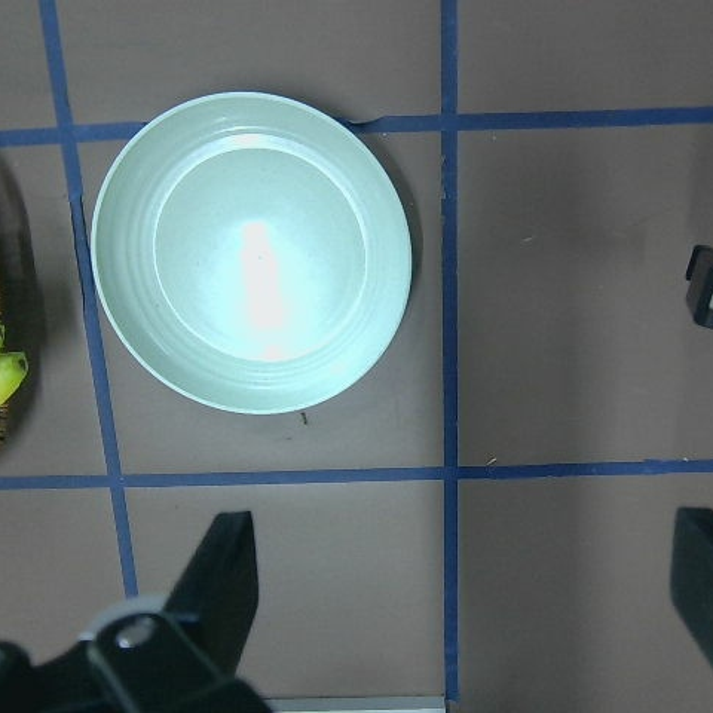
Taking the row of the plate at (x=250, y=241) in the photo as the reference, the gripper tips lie below it.
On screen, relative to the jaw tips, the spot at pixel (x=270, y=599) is lower.
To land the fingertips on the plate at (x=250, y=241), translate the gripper 12.2cm left, 5.0cm up and 29.7cm forward.
